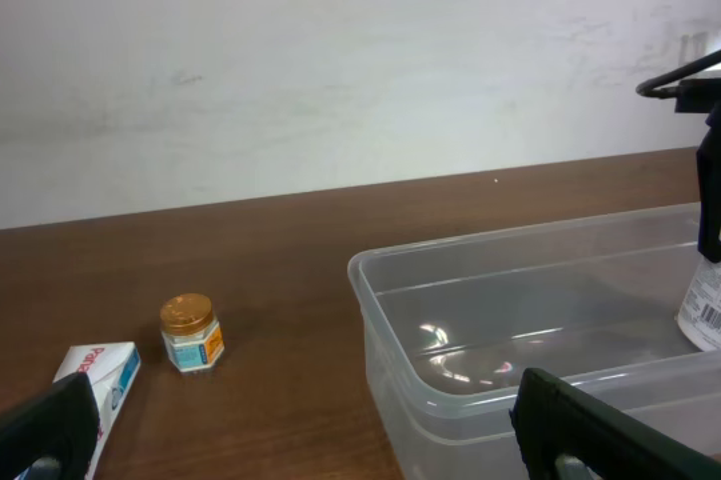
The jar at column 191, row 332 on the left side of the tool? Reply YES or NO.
YES
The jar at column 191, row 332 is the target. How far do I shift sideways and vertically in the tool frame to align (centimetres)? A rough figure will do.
left: 9, down: 13
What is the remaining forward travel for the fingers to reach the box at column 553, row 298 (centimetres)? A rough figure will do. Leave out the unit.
21
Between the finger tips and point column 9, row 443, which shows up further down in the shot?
point column 9, row 443
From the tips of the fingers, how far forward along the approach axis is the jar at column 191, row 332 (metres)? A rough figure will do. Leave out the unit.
0.18
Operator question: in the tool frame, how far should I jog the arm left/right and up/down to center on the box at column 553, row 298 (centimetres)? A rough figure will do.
right: 19, down: 11
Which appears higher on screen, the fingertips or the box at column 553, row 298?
the box at column 553, row 298
